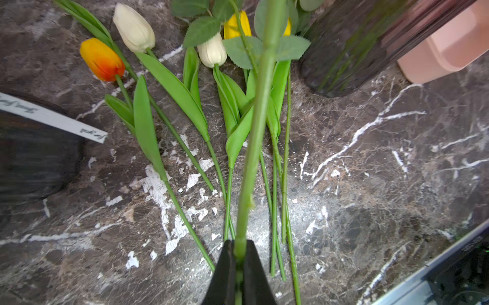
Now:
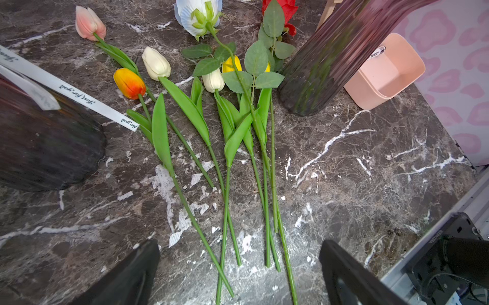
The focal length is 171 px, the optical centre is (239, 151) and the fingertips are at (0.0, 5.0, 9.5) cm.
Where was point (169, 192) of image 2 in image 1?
[162, 196]
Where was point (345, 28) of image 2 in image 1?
out of view
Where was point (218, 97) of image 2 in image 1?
[218, 75]
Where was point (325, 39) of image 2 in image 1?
out of view
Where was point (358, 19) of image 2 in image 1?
out of view
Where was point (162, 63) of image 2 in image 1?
[141, 29]
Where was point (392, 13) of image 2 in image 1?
out of view
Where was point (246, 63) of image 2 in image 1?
[257, 24]
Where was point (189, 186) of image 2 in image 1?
[186, 189]
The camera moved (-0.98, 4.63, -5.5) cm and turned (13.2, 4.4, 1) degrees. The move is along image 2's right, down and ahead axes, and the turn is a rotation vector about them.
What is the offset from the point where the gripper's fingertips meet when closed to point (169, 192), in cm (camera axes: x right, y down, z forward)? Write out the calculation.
Match in image 1: (162, 196)
Lens distortion: small
Corrected for the turn = (162, 196) rotated by (-13.2, -4.4, -1) degrees = (138, 246)
Disparity in y = 246 − 192 = 54 px
Pixels from centre = 246 − 151 = 95 px
Depth = (focal length × move down − pixels from centre × move ahead) ÷ disparity = (171 × 4.63 − 95 × (-5.5)) ÷ 54 = (791.73 − (-522.5)) ÷ 54 = 1314.23 ÷ 54 = 24.3 cm
Right of the camera ≈ -9.9 cm
Down from the camera ≈ 5.4 cm
Offset = (right, down, depth) − fingertips = (-9.9, 5.4, 24.3) − (0.0, 5.0, 9.5) = (-9.9, 0.4, 14.8) cm
Between the fingers? no
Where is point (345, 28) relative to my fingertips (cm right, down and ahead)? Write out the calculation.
Match in image 1: out of view, so can't triangulate
Depth ≈ 20.3 cm
Right of the camera ≈ 12.7 cm
Down from the camera ≈ -13.8 cm
Offset = (right, down, depth) − fingertips = (12.7, -13.8, 20.3) − (0.0, 5.0, 9.5) = (12.7, -18.8, 10.8) cm
Between the fingers? no
